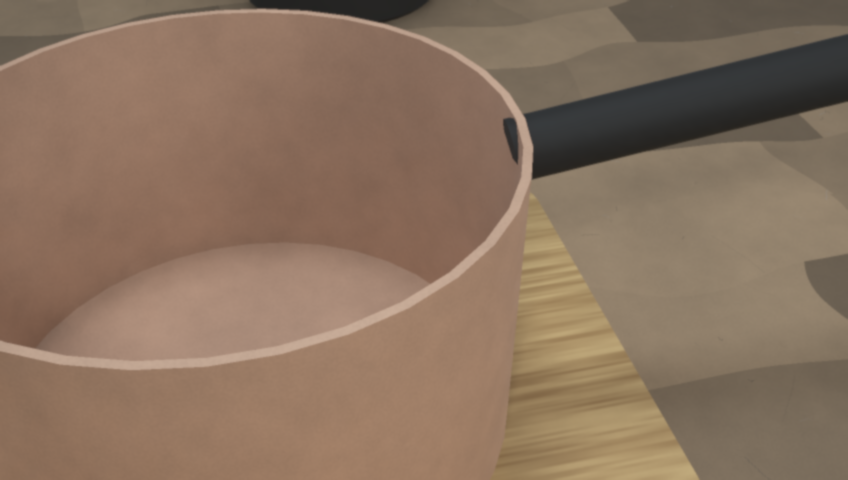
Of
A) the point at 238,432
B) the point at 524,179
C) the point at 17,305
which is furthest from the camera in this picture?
the point at 17,305

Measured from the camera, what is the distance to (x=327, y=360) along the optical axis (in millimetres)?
247

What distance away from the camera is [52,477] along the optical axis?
270mm

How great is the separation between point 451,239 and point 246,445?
0.169 m

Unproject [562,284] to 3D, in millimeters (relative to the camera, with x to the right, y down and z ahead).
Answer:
(61, 19, 438)

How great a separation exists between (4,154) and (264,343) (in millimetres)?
121

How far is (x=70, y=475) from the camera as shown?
0.266 metres

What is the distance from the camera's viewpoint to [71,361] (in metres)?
0.237

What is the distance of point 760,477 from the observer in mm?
354

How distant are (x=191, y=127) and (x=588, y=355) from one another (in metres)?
0.188

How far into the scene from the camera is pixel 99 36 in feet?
1.239

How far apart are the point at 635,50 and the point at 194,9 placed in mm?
290

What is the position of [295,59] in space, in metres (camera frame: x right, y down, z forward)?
(-0.052, -0.072, 0.402)

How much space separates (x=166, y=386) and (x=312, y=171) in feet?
0.669

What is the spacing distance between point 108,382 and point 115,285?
203 mm

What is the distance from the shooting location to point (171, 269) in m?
0.441

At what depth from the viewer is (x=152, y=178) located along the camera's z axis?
420 mm

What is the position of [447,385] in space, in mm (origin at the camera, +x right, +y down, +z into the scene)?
(7, 41, 284)

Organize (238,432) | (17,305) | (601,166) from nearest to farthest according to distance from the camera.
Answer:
1. (238,432)
2. (17,305)
3. (601,166)

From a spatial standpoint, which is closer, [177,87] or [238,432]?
[238,432]

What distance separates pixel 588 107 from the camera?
0.324m

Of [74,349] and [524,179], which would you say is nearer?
[524,179]
